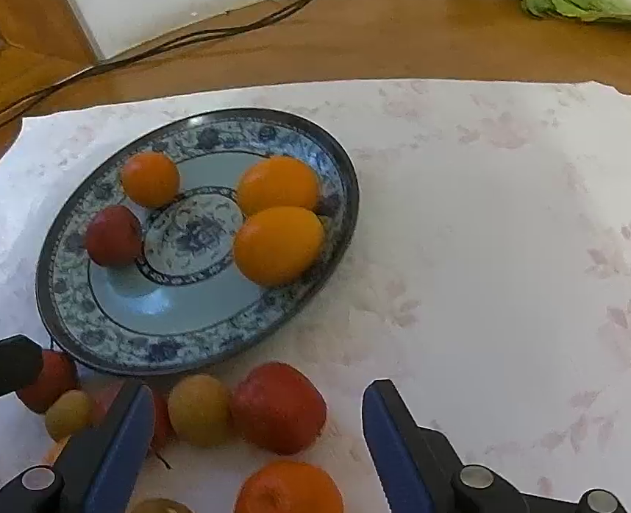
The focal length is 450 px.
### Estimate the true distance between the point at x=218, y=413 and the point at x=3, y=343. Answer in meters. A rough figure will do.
0.08 m

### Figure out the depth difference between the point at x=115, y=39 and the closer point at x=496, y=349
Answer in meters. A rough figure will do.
0.30 m

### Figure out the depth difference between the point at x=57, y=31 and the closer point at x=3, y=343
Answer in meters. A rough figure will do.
0.29 m

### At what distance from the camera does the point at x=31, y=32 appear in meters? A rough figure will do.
0.41 m

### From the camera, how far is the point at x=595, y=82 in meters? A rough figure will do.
0.28 m

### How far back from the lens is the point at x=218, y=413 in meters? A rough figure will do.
0.15 m

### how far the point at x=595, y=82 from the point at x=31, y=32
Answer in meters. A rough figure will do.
0.57 m

